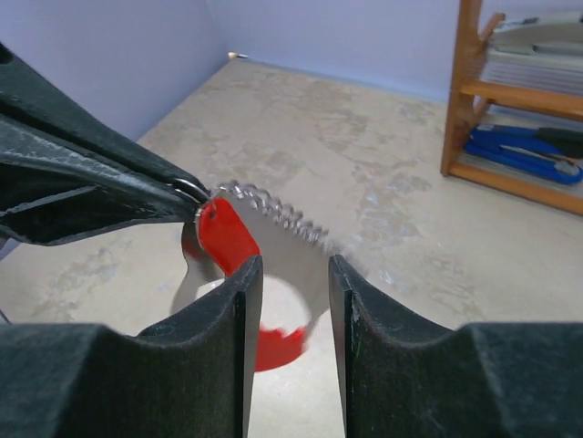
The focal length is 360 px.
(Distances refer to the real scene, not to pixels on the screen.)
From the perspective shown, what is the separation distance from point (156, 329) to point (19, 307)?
2.188 feet

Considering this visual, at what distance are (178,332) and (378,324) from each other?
4.2cm

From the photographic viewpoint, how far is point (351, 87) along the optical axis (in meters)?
0.717

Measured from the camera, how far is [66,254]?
0.624m

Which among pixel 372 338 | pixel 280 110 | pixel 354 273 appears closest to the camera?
pixel 372 338

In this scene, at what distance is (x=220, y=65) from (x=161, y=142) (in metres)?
0.316

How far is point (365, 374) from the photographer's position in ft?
0.226

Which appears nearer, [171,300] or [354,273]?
[354,273]

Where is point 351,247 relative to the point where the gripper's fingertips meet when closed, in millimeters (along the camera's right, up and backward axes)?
(76, -18, -351)

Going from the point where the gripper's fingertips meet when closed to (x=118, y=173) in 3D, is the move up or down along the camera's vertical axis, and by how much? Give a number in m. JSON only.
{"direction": "up", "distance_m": 0.033}

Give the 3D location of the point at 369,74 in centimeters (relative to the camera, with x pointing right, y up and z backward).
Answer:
(14.5, 30.0, -71.7)

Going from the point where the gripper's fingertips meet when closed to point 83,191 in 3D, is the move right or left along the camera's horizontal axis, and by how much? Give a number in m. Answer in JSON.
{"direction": "left", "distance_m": 0.078}

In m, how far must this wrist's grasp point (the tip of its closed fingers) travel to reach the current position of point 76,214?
0.095

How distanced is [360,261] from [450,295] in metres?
0.119

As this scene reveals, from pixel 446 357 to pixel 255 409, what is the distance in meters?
0.423

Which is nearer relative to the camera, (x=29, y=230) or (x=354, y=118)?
(x=29, y=230)

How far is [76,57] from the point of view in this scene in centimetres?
66.8

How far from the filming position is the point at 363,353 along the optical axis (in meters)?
0.071

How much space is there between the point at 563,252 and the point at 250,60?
0.763 meters

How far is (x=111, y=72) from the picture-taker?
2.384ft

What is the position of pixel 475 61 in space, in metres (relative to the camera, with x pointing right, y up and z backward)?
(0.204, 0.185, -0.404)

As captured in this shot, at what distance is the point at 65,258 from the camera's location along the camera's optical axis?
0.619 m

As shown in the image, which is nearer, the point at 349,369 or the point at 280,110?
the point at 349,369

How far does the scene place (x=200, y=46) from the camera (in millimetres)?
870

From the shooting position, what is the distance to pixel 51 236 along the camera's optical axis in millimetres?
152

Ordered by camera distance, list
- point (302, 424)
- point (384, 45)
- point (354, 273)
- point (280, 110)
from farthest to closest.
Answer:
1. point (280, 110)
2. point (384, 45)
3. point (302, 424)
4. point (354, 273)

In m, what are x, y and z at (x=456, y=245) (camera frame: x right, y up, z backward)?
(0.208, -0.029, -0.465)
